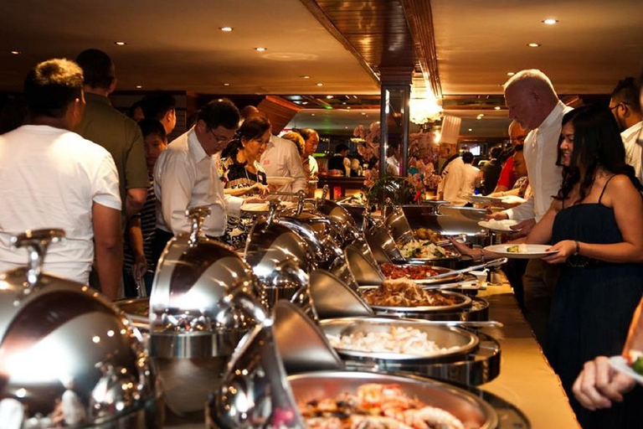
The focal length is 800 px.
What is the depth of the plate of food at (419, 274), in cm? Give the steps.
Edge pixels: (380, 270), (458, 277)
Real span: about 28.8 cm
Apparent span = sqrt((458 - 380)^2 + (277 - 270)^2) = 78 px
Depth = focal length * real span / apparent span = 800 * 28.8 / 78 = 295.4 cm
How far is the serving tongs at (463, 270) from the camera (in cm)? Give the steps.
Edge pixels: (432, 279), (507, 259)
Real span: about 26.2 cm
Apparent span = sqrt((507 - 432)^2 + (279 - 259)^2) = 78 px
Depth = focal length * real span / apparent span = 800 * 26.2 / 78 = 268.7 cm
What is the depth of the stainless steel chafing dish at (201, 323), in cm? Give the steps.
Edge pixels: (209, 208), (177, 414)
Real span: about 33.4 cm
Apparent span = sqrt((209 - 177)^2 + (414 - 208)^2) = 208 px
Depth = focal length * real span / apparent span = 800 * 33.4 / 208 = 128.5 cm
